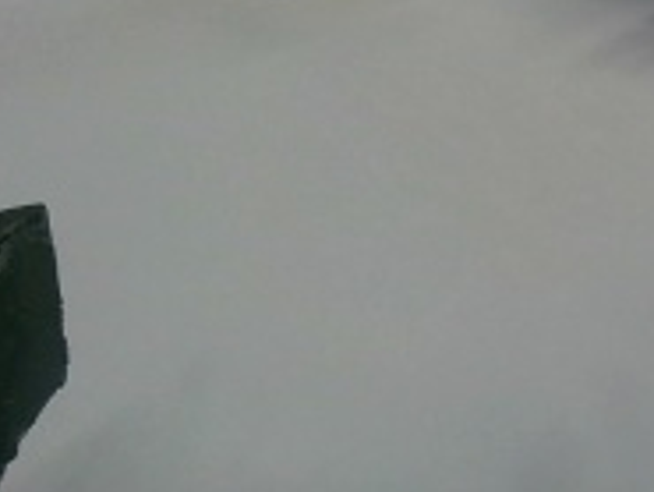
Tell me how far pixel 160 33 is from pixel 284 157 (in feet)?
0.337

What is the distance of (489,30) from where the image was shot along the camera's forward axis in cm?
34.9

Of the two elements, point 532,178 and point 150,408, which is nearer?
point 150,408

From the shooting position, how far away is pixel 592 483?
0.173m

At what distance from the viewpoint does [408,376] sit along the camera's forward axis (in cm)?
19.2

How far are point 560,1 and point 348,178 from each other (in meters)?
0.198

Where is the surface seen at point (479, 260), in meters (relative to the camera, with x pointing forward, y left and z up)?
(0.228, -0.046, -0.004)

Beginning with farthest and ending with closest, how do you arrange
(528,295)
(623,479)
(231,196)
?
(231,196) > (528,295) > (623,479)

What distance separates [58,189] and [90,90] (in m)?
0.061

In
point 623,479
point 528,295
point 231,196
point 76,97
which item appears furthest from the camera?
point 76,97

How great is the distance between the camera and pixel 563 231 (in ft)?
0.787

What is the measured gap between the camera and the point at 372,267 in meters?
0.222

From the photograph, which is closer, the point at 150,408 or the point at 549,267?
the point at 150,408

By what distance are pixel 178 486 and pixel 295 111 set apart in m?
0.156

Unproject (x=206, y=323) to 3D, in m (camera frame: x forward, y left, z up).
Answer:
(0.202, 0.031, -0.020)

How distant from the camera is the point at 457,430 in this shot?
0.182 metres

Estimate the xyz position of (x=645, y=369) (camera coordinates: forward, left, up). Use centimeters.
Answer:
(19.9, -8.4, -3.2)

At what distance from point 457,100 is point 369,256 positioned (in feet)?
0.335

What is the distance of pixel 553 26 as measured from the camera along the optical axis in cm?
35.9

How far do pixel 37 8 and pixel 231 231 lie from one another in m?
0.172

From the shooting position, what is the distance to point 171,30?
32.7 cm

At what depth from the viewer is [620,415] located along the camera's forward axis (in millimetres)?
187

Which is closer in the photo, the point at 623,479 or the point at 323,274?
the point at 623,479
